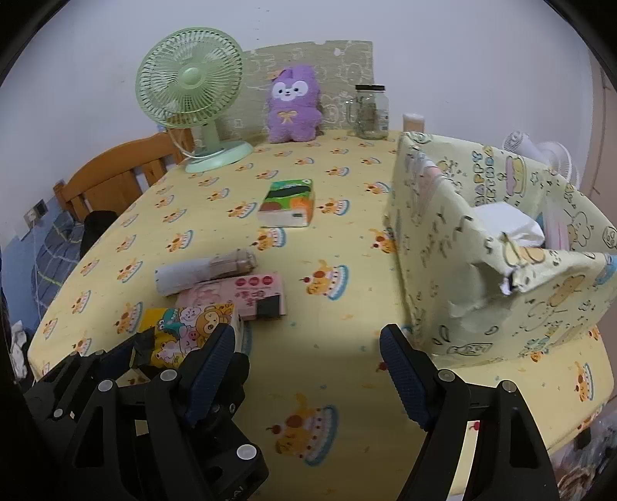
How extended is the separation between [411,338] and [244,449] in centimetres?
12.7

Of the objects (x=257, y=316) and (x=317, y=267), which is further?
(x=317, y=267)

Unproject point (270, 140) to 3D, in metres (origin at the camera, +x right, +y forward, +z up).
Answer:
(-0.091, 0.537, 0.317)

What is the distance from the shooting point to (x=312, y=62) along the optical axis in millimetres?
460

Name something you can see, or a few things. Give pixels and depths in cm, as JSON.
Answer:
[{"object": "yellow tablecloth", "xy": [328, 308], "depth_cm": 16.9}, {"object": "green tissue pack", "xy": [287, 202], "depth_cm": 24.3}, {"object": "rolled grey-brown towel", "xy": [204, 270], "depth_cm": 19.1}, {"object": "patterned yellow box", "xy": [482, 247], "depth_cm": 6.3}, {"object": "pink tissue pack", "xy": [239, 295], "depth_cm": 17.3}]

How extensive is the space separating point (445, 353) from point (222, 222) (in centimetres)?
26.5

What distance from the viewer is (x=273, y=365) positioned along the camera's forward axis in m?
0.141

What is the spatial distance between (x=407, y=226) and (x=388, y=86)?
0.597m

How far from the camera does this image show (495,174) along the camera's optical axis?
0.159 meters

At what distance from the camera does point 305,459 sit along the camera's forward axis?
0.313 ft

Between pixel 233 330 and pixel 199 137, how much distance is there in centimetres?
74.2

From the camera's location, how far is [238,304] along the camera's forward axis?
0.167 m

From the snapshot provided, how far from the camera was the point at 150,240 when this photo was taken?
0.272 meters

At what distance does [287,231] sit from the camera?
9.63 inches

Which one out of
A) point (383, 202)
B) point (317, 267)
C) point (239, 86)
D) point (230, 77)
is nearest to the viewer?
point (317, 267)

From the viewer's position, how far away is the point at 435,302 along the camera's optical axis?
9.8 cm

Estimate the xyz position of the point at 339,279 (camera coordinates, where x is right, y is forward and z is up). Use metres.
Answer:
(0.026, 0.190, -0.011)

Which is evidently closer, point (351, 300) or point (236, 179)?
point (351, 300)
